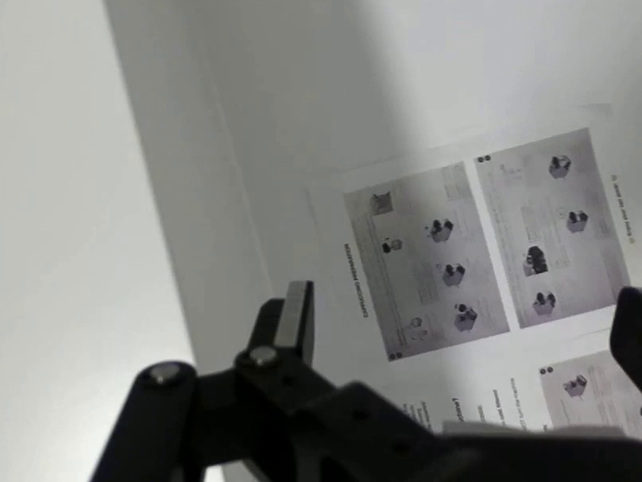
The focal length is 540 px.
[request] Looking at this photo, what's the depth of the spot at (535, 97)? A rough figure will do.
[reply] It's about 53 centimeters away.
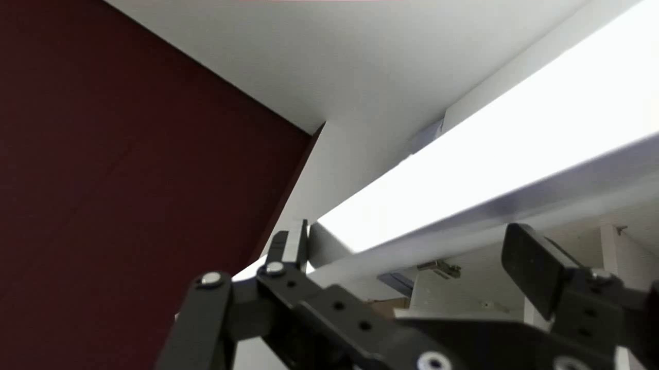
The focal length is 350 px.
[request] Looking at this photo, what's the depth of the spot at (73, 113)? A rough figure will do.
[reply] It's about 124 centimeters away.
